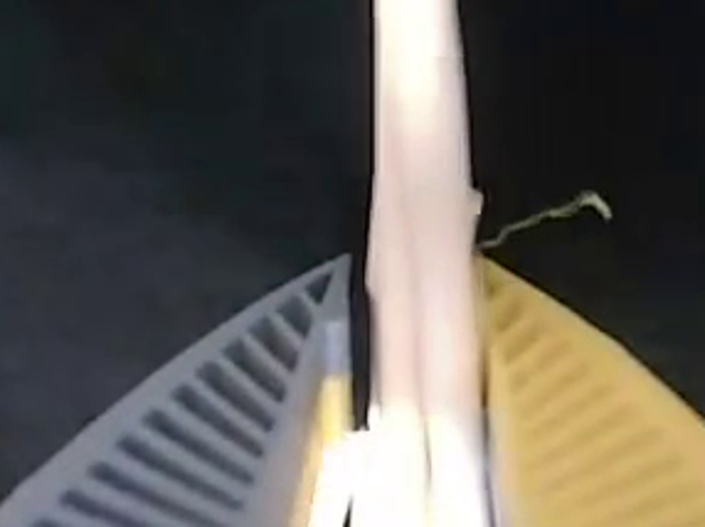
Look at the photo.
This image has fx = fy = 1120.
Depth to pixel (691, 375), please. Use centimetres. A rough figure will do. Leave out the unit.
14
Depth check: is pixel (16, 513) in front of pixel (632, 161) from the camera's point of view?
yes
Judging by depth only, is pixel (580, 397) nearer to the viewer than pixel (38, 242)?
yes
